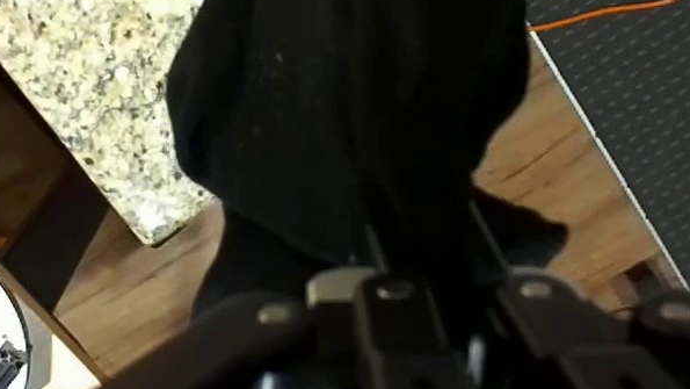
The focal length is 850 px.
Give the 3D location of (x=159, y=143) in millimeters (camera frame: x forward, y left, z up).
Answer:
(635, 141, 39)

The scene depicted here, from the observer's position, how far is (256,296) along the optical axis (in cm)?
12.4

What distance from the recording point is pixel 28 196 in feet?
4.963

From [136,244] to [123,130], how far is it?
978 millimetres

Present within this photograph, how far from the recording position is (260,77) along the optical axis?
0.160 m

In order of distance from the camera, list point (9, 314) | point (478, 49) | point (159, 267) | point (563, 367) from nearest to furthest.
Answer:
point (563, 367) < point (478, 49) < point (9, 314) < point (159, 267)

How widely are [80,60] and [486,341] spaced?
53.6 cm

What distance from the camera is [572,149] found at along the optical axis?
5.240 feet

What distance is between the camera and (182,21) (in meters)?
0.610

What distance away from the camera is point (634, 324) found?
12.6 centimetres

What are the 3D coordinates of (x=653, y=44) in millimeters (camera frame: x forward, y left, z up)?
(1539, -536, 263)

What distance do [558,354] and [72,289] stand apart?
1.579 m

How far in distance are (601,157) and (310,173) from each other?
5.019 feet

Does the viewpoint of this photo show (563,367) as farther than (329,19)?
No

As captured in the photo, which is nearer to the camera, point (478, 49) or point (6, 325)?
point (478, 49)

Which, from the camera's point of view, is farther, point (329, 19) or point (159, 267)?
point (159, 267)

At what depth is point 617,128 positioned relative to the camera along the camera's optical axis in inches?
62.39

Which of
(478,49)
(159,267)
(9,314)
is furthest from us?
(159,267)

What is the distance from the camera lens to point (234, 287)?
163 millimetres

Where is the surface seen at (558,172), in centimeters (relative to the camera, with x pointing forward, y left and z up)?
(160.8, -38.9, 4.1)

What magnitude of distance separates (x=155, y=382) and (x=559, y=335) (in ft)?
0.182

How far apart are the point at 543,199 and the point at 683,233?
0.278m

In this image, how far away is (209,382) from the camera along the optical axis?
0.347 ft
